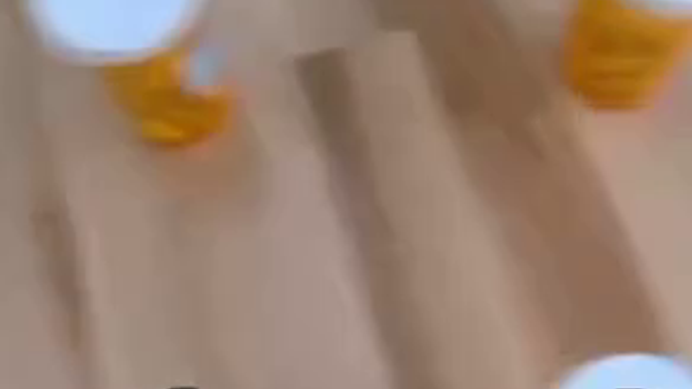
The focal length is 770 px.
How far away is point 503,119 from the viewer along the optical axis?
0.880 feet

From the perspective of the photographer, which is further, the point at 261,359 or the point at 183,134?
the point at 183,134

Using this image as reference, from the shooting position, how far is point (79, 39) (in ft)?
0.706

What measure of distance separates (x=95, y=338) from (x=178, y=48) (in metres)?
0.098

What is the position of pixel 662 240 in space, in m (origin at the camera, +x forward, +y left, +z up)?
(0.248, -0.102, -0.015)

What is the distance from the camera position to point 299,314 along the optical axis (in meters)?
0.247

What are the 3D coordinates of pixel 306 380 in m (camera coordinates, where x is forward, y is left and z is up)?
(0.238, 0.012, -0.059)

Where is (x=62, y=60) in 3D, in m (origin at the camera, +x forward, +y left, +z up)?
(0.289, 0.104, 0.048)

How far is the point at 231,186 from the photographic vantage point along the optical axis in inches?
10.45

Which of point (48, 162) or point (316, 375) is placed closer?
point (316, 375)

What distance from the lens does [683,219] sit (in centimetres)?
25.1

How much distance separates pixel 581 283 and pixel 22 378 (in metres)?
0.184

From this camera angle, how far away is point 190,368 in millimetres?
242

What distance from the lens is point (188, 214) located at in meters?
0.263

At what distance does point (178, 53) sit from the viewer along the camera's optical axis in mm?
225

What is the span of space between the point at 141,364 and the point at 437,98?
0.441ft

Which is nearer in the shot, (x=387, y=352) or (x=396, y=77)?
(x=387, y=352)

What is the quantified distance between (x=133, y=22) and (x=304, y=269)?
0.300 feet

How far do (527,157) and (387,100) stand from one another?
0.171 feet

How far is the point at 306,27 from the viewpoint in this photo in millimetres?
287

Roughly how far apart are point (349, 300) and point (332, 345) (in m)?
0.016
